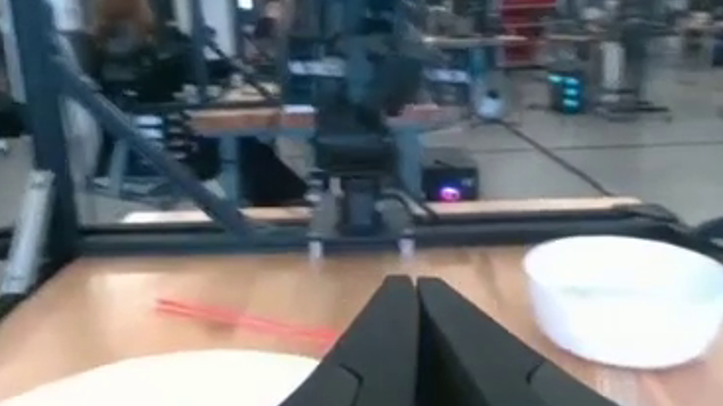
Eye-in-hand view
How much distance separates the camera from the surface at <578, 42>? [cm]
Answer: Estimated at 499.2 centimeters.
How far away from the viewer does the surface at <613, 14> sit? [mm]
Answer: About 4957 millimeters from the camera.
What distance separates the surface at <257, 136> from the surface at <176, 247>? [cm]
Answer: About 131.0 centimeters.
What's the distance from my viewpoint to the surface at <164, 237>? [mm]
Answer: About 802 millimeters.
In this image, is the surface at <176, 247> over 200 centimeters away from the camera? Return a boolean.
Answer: False
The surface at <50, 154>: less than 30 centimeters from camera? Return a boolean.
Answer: False
